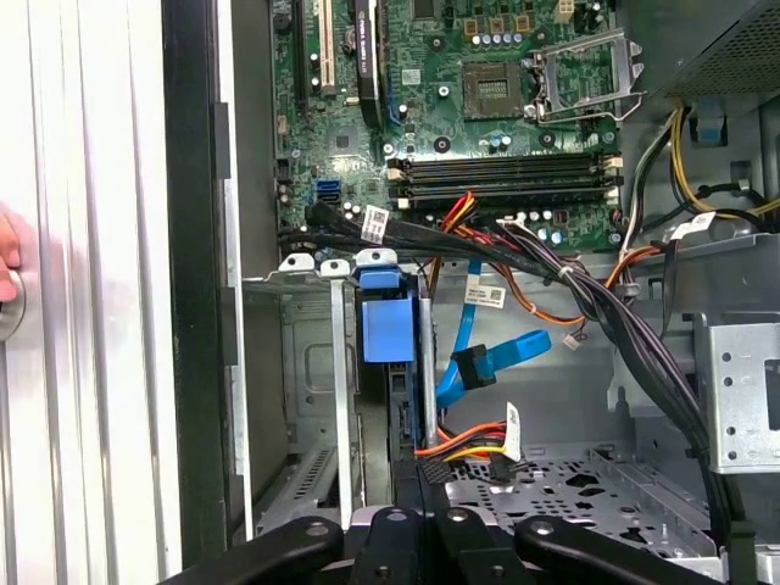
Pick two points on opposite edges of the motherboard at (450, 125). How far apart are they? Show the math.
True size ≈ 24.4 cm
Edge pixels: (277, 125), (618, 125)
Size in pixels = 618 - 277 = 341 px
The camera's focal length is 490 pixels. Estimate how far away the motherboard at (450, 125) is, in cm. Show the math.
Depth = focal length * true size / size in pixels = 490 * 24.4 / 341 = 35.1 cm
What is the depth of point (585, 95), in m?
0.34
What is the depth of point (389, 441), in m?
0.21
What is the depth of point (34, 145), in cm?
37.4
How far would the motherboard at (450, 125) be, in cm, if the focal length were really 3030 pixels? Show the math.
Depth = focal length * true size / size in pixels = 3030 * 24.4 / 341 = 216.8 cm
